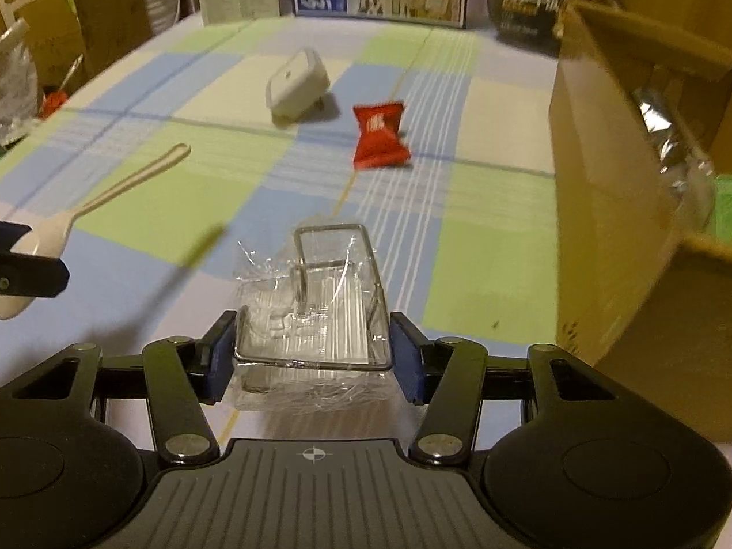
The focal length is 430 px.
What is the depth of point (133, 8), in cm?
127.2
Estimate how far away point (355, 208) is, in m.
0.31
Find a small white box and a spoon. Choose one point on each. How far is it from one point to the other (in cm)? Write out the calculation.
Small white box: pixel (300, 83), depth: about 37.8 cm
Spoon: pixel (47, 238), depth: about 18.0 cm
Offset across the image: about 17.6 cm
Depth offset = 37.8 - 18.0 = 19.8 cm
Straight-line distance = sqrt(offset across the image^2 + depth offset^2) = sqrt(17.6^2 + 19.8^2) = 26.5 cm
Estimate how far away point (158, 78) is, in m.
0.52
